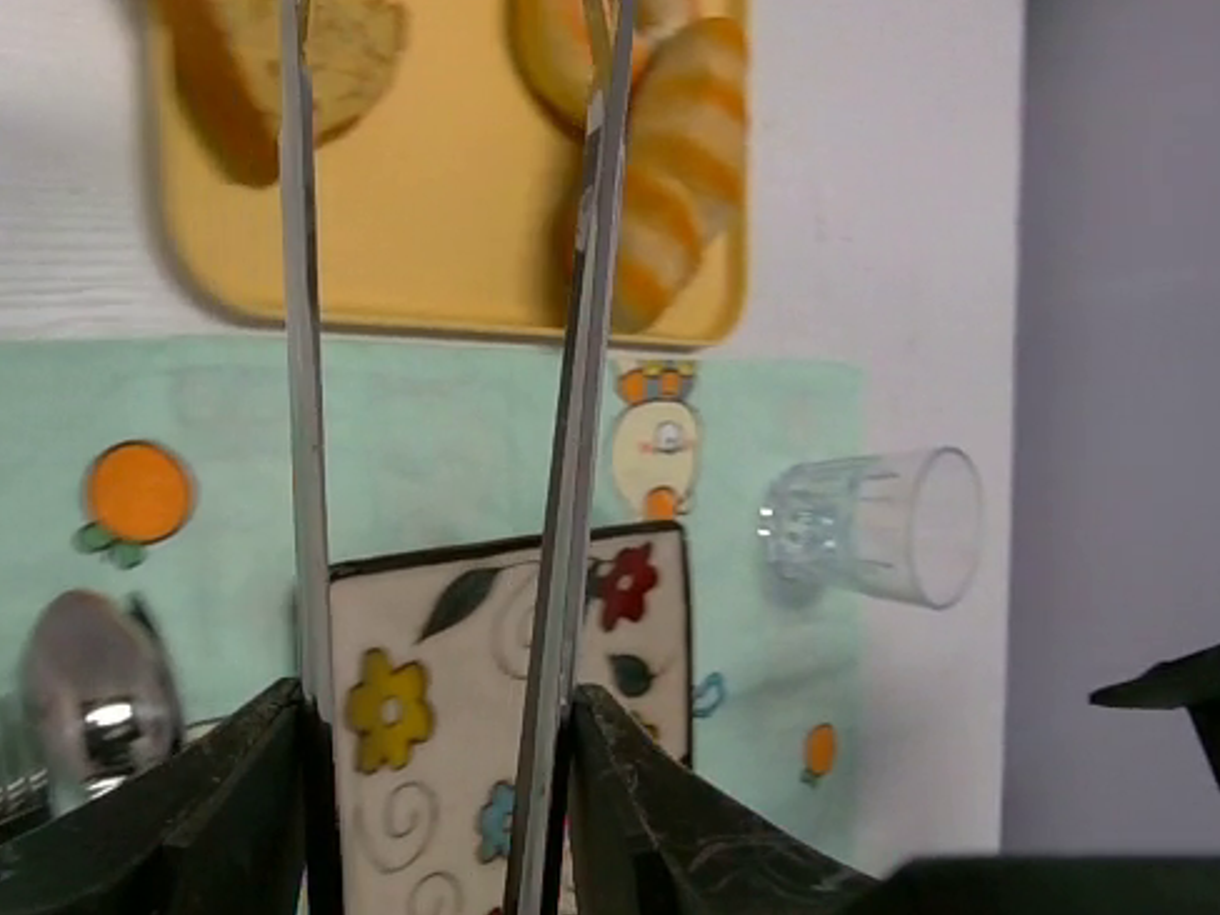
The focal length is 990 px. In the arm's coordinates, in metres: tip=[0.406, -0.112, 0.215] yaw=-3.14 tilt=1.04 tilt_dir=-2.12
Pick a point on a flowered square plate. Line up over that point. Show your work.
Flowered square plate: pixel (428, 623)
Spot straight below the gripper: (438, 704)
Error right in the image ≈ 0.146 m
Error up in the image ≈ -0.008 m, after correcting for the viewing angle (in raw pixels, the point is above the landing spot)
Image right, in the arm's axes = (cos(yaw), sin(yaw)) = (cos(-3.14), sin(-3.14)) = (-1.000, -0.002)
Image up, in the arm's axes = (-sin(yaw), cos(yaw)) = (0.002, -1.000)
Move = error right × image right + error up × image up = 0.146 × (-1.000, -0.002) + (-0.008) × (0.002, -1.000) = (-0.146, 0.008) m
New position = tip + move = (0.406, -0.112) + (-0.146, 0.008) = (0.260, -0.104) m
Distance to move = √((-0.146)² + 0.008²) = 0.146 m
Lined up to begin with (within 0.02 m)? 0.146 ≥ 0.02, so no
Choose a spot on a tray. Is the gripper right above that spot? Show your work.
Tray: pixel (438, 191)
Spot straight below the gripper: (438, 704)
Error right in the image ≈ 0.154 m
Error up in the image ≈ 0.161 m
Image right, in the arm's axes = (cos(yaw), sin(yaw)) = (cos(-3.14), sin(-3.14)) = (-1.000, -0.002)
Image up, in the arm's axes = (-sin(yaw), cos(yaw)) = (0.002, -1.000)
Move = error right × image right + error up × image up = 0.154 × (-1.000, -0.002) + 0.161 × (0.002, -1.000) = (-0.154, -0.161) m
New position = tip + move = (0.406, -0.112) + (-0.154, -0.161) = (0.252, -0.273) m
Distance to move = √((-0.154)² + (-0.161)²) = 0.223 m
Lined up (within 0.02 m)? 0.223 ≥ 0.02, so no
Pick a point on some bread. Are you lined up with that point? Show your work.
Bread: pixel (233, 86)
Spot straight below the gripper: (438, 704)
Error right in the image ≈ 0.052 m, after correcting for the viewing angle (in raw pixels, the point is left of the landing spot)
Error up in the image ≈ 0.162 m
Image right, in the arm's axes = (cos(yaw), sin(yaw)) = (cos(-3.14), sin(-3.14)) = (-1.000, -0.002)
Image up, in the arm's axes = (-sin(yaw), cos(yaw)) = (0.002, -1.000)
Move = error right × image right + error up × image up = 0.052 × (-1.000, -0.002) + 0.162 × (0.002, -1.000) = (-0.052, -0.162) m
New position = tip + move = (0.406, -0.112) + (-0.052, -0.162) = (0.354, -0.274) m
Distance to move = √((-0.052)² + (-0.162)²) = 0.170 m
Lined up (within 0.02 m)? 0.170 ≥ 0.02, so no
